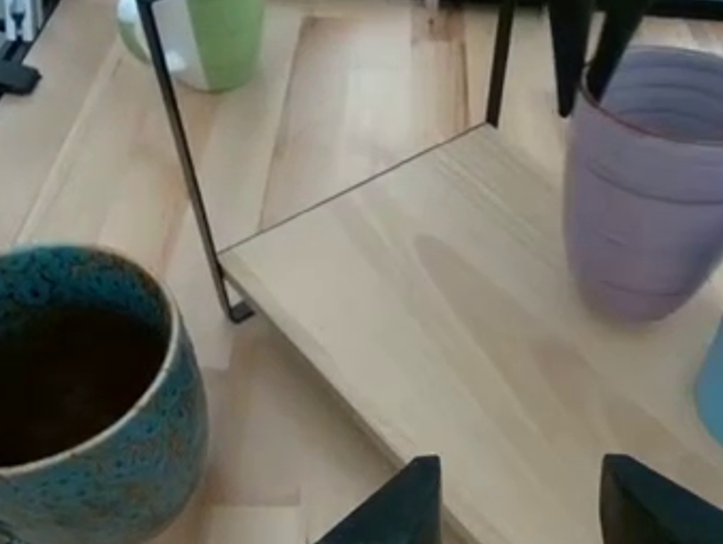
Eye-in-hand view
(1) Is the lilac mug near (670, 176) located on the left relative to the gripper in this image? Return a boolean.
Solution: false
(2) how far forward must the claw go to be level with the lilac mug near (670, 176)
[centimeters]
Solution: roughly 18.1 cm
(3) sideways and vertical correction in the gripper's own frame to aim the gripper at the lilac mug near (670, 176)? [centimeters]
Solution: right 7.0 cm and up 2.9 cm
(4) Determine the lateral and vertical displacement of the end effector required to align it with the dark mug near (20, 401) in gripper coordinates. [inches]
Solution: left 7.6 in and down 2.3 in
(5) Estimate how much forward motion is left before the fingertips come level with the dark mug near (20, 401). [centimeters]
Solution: roughly 16.3 cm
